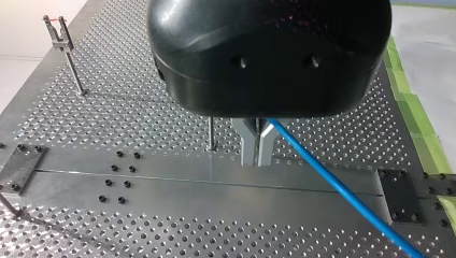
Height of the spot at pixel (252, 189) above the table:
0 mm
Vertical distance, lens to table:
451 mm
